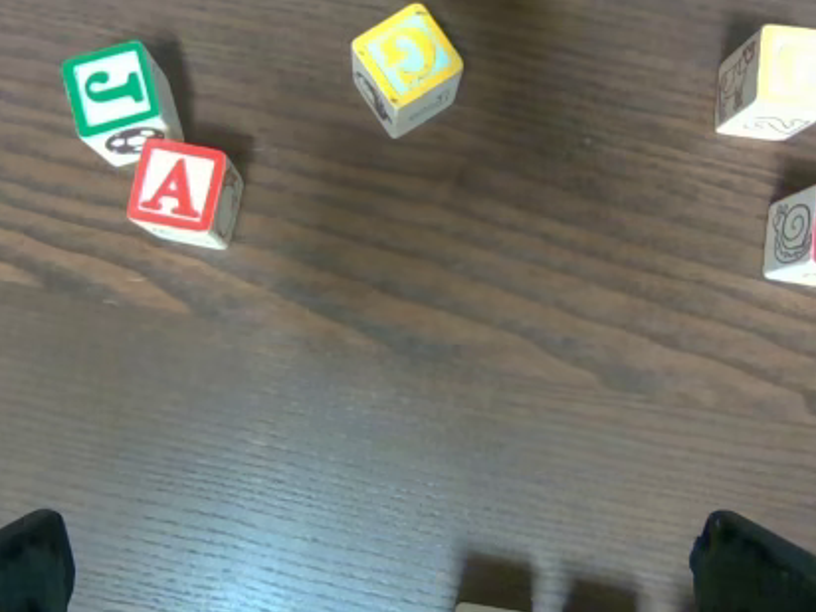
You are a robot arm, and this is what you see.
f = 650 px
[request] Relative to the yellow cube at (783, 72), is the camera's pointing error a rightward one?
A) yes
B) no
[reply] B
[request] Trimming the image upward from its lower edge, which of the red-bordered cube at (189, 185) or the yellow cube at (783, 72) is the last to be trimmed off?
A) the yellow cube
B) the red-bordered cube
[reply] A
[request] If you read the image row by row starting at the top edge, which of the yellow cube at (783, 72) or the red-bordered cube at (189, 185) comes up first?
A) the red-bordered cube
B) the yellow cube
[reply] B
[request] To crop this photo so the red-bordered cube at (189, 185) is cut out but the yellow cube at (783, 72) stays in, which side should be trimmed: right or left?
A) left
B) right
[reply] A
